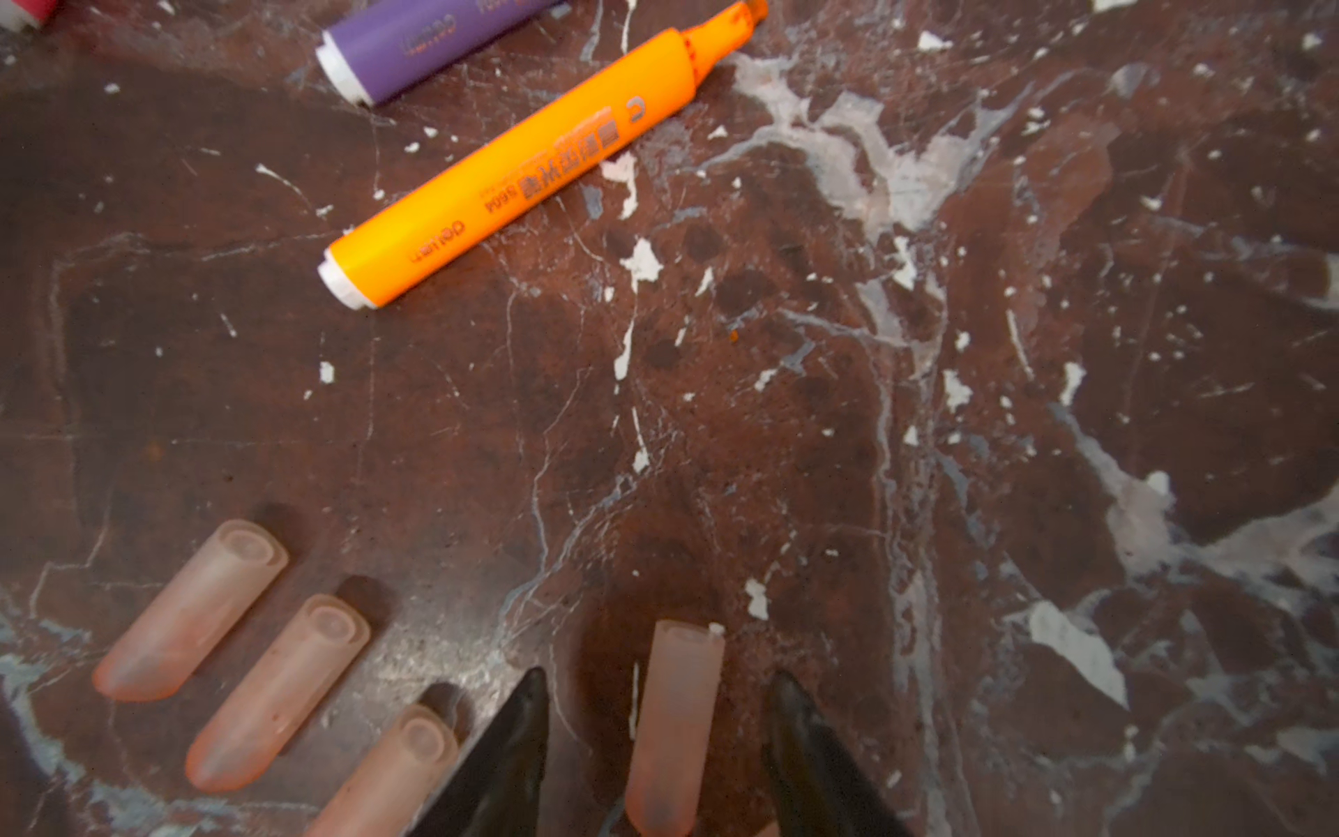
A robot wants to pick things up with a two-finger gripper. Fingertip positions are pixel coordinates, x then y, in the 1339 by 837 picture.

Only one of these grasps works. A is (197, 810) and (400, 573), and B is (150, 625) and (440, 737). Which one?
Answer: A

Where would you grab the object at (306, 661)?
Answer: [[165, 799], [416, 564]]

